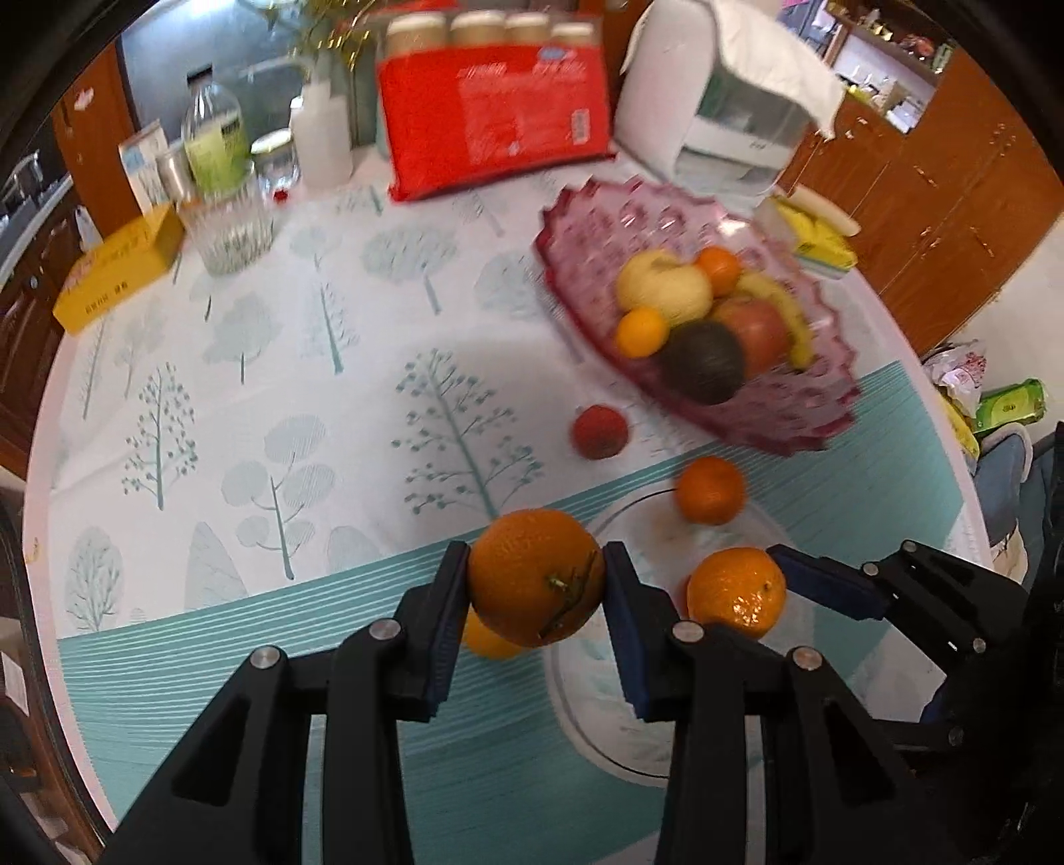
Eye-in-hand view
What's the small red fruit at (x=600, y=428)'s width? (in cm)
Around 3.5 cm across.
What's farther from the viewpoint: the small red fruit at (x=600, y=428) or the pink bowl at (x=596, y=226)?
I'd go with the pink bowl.
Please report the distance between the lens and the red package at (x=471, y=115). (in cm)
About 28.9 cm.
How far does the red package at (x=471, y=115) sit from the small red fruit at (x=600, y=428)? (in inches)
12.8 in
